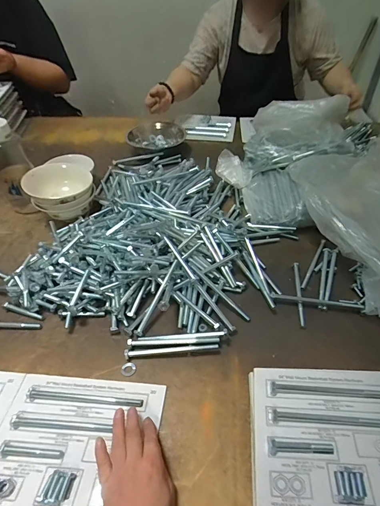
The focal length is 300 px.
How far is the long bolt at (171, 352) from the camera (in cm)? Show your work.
Edge pixels: (124, 355), (220, 348)
Actual size: about 16.1 cm
Size in the image = sqrt((220 - 124)^2 + (355 - 348)^2) = 96 px
Depth = focal length * actual size / size in the image = 300 * 16.1 / 96 = 50.3 cm
